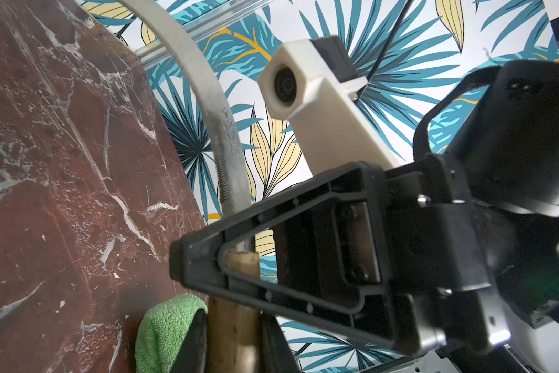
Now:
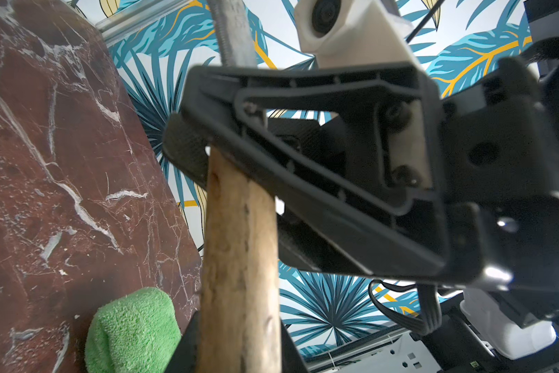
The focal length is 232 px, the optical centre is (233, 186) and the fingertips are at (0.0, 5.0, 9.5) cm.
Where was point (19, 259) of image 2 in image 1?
[86, 261]
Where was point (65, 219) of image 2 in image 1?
[117, 227]
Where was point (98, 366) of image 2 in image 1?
[147, 363]
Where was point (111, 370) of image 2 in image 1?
[158, 368]
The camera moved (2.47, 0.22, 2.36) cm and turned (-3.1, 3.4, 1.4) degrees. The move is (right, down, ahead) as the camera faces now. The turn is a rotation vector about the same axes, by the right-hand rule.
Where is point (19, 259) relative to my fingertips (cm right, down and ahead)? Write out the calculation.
Same point in image 1: (86, 261)
Lens distortion: small
Without the rotation = (86, 261) rotated by (3.1, -3.4, -1.4) degrees = (70, 254)
Disparity in x = 70 - 19 = 51 px
Pixels from centre = 70 - 233 = -163 px
Depth = (focal length · move right - pixels from centre · move ahead) / disparity = (232 · 2.47 - (-163) · 2.36) / 51 = (573.04 - (-384.68)) / 51 = 957.72 / 51 = 18.8 cm
Right of the camera ≈ -17.5 cm
Down from the camera ≈ 5.6 cm
Offset = (right, down, depth) - fingertips = (-17.5, 5.6, 18.8) - (0.0, 5.0, 9.5) = (-17.5, 0.6, 9.3) cm
If I closed now, would that point be between the fingertips? no
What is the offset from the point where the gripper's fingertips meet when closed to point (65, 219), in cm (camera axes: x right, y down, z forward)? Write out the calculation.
Same point in image 1: (117, 227)
Lens distortion: small
Without the rotation = (117, 227) rotated by (3.1, -3.4, -1.4) degrees = (101, 218)
Disparity in x = 101 - 65 = 36 px
Pixels from centre = 101 - 233 = -132 px
Depth = (focal length · move right - pixels from centre · move ahead) / disparity = (232 · 2.47 - (-132) · 2.36) / 36 = (573.04 - (-311.52)) / 36 = 884.56 / 36 = 24.6 cm
Right of the camera ≈ -18.0 cm
Down from the camera ≈ 3.2 cm
Offset = (right, down, depth) - fingertips = (-18.0, 3.2, 24.6) - (0.0, 5.0, 9.5) = (-18.0, -1.8, 15.1) cm
If I closed now, would that point be between the fingertips? no
